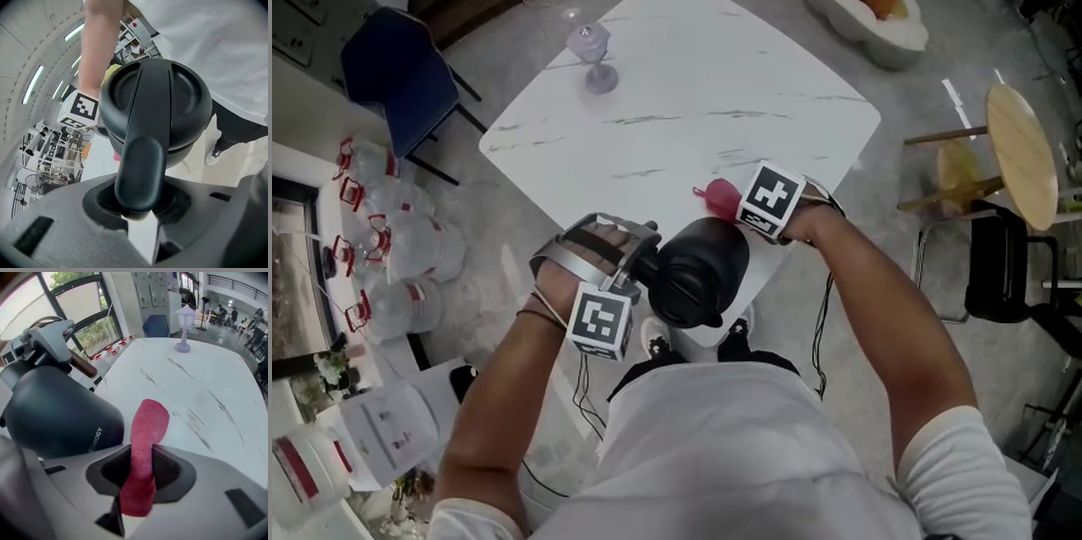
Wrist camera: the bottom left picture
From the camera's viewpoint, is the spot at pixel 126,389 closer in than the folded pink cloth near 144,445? no
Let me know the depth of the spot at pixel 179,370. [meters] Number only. 0.231
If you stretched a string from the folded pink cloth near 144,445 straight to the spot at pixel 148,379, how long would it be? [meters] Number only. 0.212
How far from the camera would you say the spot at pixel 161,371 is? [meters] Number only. 0.249
